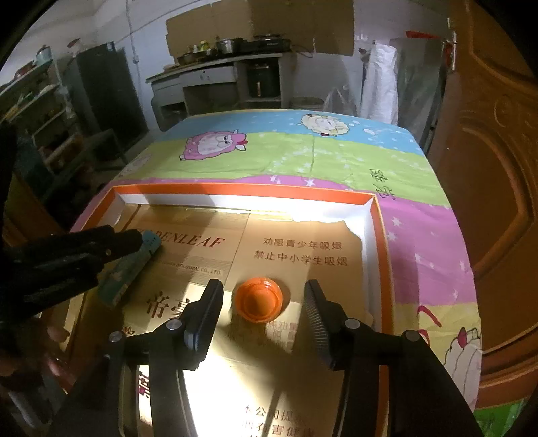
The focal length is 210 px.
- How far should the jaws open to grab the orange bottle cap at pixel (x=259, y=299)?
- Roughly 32 millimeters
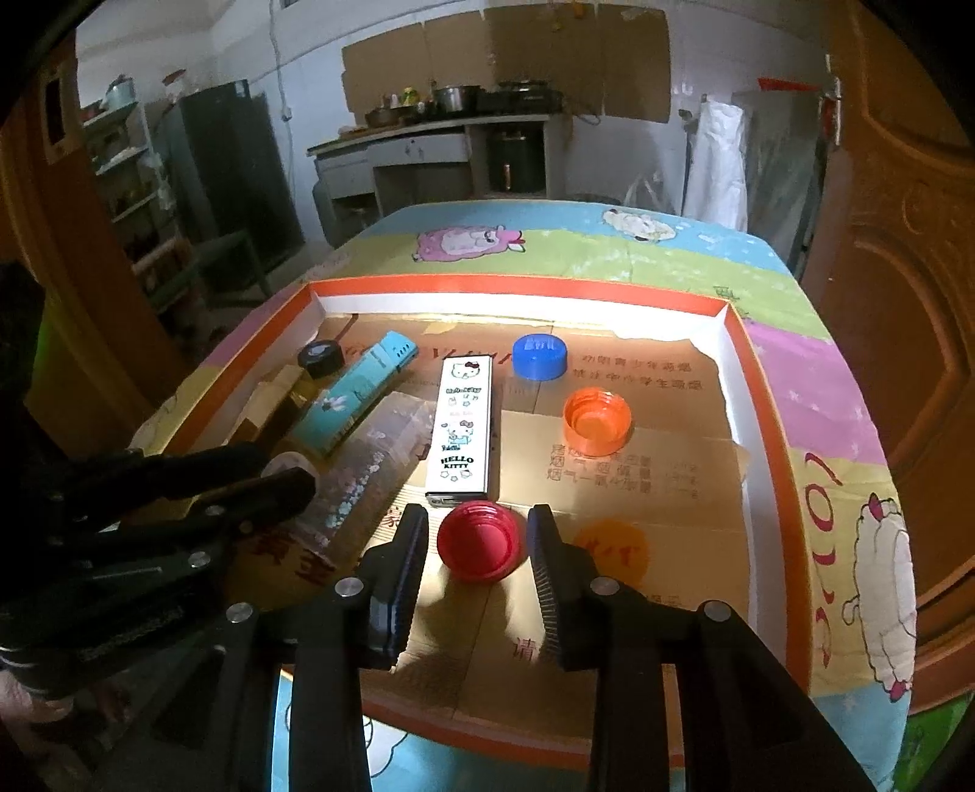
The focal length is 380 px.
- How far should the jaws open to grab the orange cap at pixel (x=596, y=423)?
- Roughly 30 millimeters
